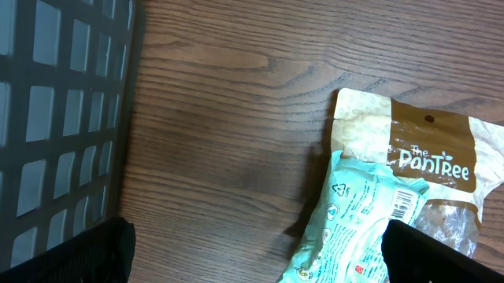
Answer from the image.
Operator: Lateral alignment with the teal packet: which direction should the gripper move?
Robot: Right
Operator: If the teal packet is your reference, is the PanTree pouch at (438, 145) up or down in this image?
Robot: Up
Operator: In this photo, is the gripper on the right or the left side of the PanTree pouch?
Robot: Left
